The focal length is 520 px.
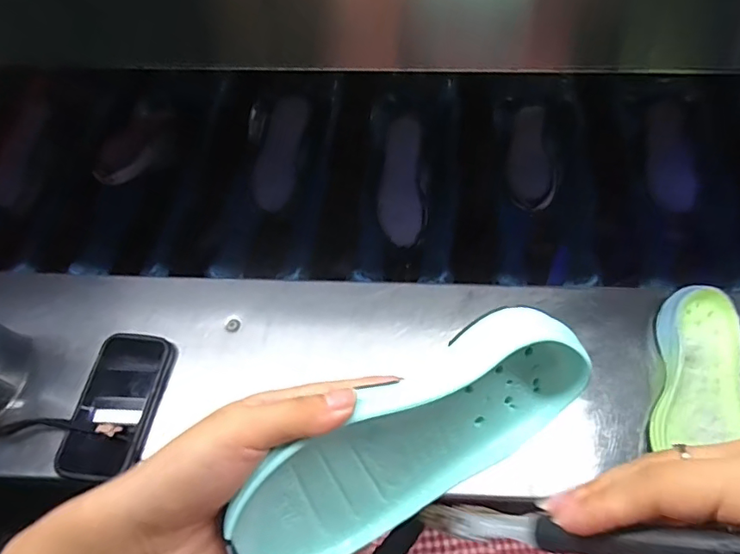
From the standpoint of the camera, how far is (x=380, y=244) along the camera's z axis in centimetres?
71.2

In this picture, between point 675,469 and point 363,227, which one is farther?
point 363,227

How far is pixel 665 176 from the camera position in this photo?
0.699 m

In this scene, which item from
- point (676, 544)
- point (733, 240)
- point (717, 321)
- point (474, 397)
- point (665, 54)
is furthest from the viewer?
point (733, 240)

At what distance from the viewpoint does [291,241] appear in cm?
73.0

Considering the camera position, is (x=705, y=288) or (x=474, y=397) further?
(x=705, y=288)

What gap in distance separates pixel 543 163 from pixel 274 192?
0.380m

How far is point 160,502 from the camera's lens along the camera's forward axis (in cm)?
22.2

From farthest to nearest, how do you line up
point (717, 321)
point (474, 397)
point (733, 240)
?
point (733, 240), point (717, 321), point (474, 397)

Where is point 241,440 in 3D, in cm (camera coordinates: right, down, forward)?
(-5.4, 6.9, 22.6)

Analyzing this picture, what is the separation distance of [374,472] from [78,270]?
0.615 metres

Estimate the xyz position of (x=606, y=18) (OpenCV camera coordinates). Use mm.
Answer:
(334, -365, 712)

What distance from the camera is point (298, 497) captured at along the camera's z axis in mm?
257

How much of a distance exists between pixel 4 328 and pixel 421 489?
575 millimetres

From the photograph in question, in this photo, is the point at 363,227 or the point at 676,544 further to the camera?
the point at 363,227

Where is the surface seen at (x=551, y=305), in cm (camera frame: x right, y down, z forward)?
(21.7, 3.4, 60.5)

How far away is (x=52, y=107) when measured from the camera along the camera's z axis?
0.822 meters

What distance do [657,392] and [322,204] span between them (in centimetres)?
48.1

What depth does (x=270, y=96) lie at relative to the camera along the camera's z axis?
2.811 feet

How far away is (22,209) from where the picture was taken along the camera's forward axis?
804 millimetres

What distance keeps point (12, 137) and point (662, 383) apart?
3.145 ft

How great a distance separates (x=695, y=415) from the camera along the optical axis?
0.504 meters

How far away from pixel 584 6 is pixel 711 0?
19.7 centimetres
